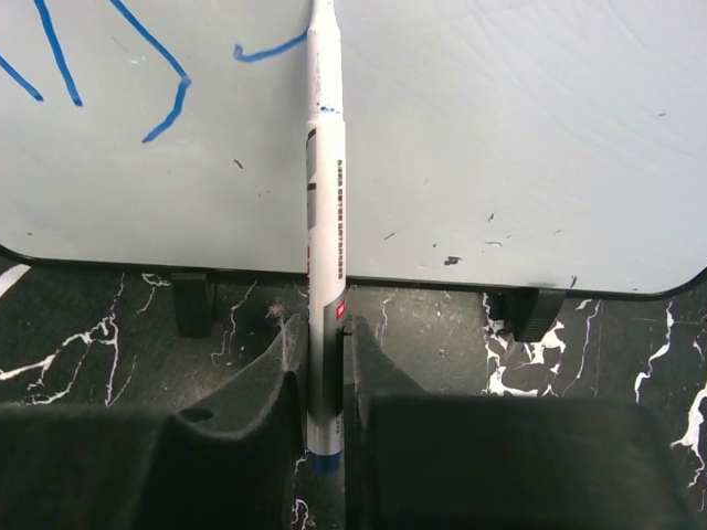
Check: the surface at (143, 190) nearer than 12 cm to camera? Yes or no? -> no
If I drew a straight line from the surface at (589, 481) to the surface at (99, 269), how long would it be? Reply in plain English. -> ~22.4 cm
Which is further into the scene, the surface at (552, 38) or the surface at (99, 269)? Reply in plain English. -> It would be the surface at (99, 269).
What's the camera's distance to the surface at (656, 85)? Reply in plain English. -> About 13.3 cm from the camera.
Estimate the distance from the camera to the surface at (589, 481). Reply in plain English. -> Depth: 3.0 cm.
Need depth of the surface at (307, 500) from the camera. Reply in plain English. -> It's 22.0 cm away.
